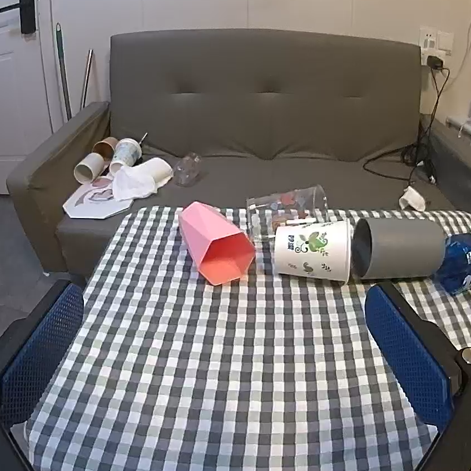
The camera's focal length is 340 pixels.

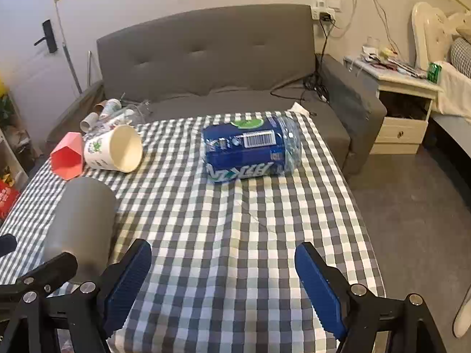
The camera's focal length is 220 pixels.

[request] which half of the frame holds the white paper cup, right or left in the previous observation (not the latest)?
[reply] right
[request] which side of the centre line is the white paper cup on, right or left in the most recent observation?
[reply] left
